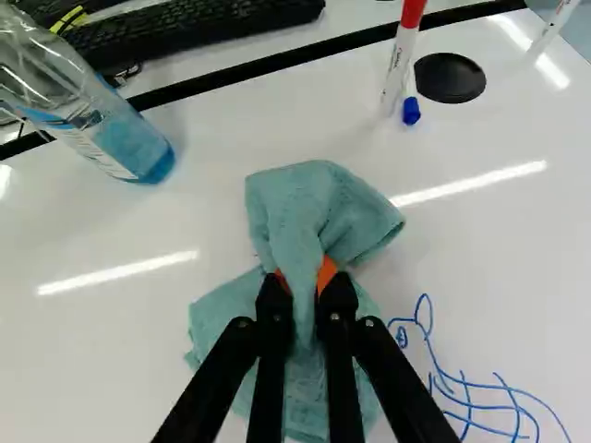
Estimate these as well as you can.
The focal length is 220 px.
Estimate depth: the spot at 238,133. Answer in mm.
277mm.

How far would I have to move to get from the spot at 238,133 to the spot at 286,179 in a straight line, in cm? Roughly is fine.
17cm.

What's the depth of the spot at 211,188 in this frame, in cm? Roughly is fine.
25cm.

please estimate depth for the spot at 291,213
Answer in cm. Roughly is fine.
14cm.

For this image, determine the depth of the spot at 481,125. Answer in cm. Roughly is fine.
25cm.

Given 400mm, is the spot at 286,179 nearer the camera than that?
Yes.

